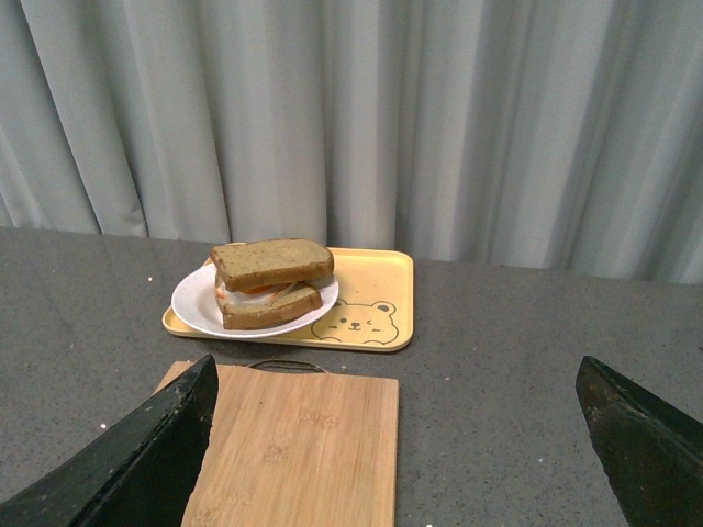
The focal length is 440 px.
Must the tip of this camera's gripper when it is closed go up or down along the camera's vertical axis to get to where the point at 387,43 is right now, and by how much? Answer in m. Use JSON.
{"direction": "up", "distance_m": 0.306}

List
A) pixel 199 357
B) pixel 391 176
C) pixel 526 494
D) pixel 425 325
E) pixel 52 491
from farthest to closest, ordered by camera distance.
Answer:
pixel 391 176
pixel 425 325
pixel 199 357
pixel 526 494
pixel 52 491

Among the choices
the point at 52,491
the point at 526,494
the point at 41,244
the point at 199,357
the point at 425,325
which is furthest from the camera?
the point at 41,244

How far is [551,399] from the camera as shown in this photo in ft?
1.44

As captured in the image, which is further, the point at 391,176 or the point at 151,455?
the point at 391,176

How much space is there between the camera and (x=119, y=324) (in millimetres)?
554

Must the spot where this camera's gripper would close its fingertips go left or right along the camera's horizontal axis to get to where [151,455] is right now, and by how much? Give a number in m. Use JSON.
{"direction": "left", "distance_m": 0.041}

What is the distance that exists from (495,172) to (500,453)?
41.8cm

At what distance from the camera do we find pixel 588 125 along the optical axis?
567 millimetres

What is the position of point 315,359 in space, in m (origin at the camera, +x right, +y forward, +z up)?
(-0.041, 0.493, -0.102)

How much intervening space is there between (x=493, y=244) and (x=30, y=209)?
31.72 inches

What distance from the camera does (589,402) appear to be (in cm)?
9.4

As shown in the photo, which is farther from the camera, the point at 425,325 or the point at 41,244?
the point at 41,244

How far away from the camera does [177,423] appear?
79 mm

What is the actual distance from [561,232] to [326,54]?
1.387 ft

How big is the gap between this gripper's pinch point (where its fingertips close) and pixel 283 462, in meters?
0.30

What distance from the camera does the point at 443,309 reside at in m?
0.58

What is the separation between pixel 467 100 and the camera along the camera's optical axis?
57.3cm

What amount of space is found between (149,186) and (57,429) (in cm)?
41.8

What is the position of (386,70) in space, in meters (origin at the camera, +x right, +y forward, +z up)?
(0.044, 0.564, 0.257)

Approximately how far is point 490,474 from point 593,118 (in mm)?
467

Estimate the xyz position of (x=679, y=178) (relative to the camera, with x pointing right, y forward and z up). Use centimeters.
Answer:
(44.8, 59.4, 12.4)

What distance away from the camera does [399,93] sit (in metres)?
0.60

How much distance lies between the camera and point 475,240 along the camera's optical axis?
70.3cm

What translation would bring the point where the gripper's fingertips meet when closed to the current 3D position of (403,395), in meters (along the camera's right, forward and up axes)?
(0.044, 0.343, -0.106)

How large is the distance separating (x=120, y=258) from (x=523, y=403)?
0.63m

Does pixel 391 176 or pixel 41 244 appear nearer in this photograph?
pixel 391 176
